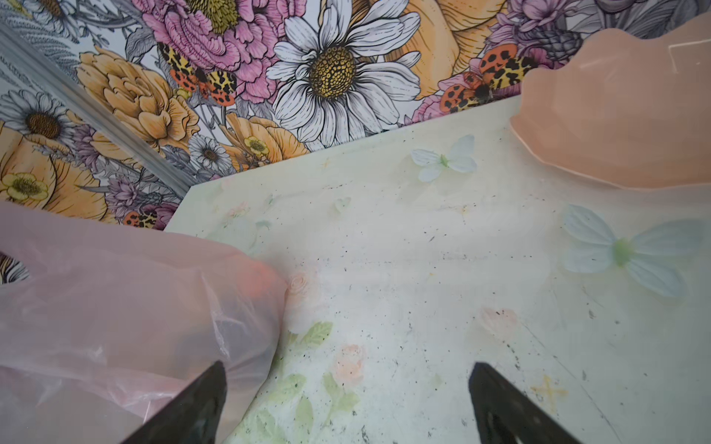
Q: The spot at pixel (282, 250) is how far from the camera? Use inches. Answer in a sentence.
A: From where the picture was taken, the spot at pixel (282, 250) is about 18.3 inches away.
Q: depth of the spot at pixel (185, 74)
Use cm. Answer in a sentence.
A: The spot at pixel (185, 74) has a depth from the camera of 53.8 centimetres.
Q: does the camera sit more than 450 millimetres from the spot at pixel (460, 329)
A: No.
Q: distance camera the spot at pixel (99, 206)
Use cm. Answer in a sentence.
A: The z-distance from the camera to the spot at pixel (99, 206) is 65.6 centimetres.
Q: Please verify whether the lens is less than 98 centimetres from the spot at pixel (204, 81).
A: Yes.
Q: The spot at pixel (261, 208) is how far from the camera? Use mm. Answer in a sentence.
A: The spot at pixel (261, 208) has a depth from the camera of 570 millimetres.
